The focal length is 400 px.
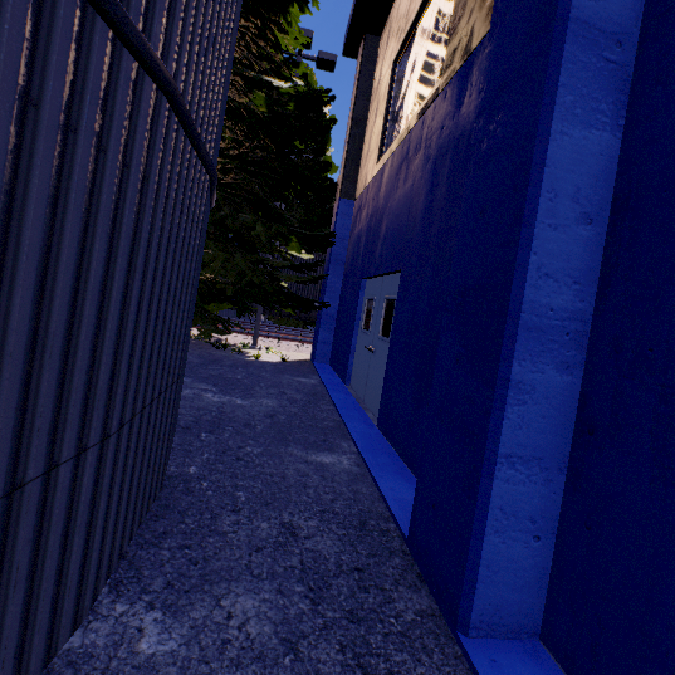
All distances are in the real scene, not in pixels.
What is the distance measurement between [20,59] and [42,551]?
180cm

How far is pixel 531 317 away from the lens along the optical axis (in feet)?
7.52

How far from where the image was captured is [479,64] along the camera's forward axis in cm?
434

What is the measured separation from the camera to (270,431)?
5.53m

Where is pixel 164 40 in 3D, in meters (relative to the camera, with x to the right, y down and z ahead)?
(-0.84, -1.45, 1.86)

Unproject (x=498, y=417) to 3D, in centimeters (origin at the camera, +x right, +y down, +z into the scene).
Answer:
(92, 45, 234)

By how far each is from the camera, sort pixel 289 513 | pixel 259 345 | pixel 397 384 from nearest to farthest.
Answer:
1. pixel 289 513
2. pixel 397 384
3. pixel 259 345

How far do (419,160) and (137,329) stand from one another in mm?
5308

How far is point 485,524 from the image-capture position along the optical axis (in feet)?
7.80

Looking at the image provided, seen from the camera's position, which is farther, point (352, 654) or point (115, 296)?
point (352, 654)

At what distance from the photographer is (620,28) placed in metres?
2.20

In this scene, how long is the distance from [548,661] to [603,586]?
63 cm

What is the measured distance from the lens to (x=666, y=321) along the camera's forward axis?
190cm

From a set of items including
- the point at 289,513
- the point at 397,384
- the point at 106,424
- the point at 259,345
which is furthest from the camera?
the point at 259,345

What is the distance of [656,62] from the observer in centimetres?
209

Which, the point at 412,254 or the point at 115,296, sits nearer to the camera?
the point at 115,296

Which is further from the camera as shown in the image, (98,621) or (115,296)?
(98,621)

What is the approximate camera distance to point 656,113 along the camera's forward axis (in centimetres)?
206

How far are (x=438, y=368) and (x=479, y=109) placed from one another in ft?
6.73

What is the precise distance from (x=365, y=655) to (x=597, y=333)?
2168 millimetres

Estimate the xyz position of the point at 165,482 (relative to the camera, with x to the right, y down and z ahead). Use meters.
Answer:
(-1.55, 1.29, 3.73)

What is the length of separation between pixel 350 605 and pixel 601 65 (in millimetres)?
3531

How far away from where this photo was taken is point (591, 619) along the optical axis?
2152 millimetres
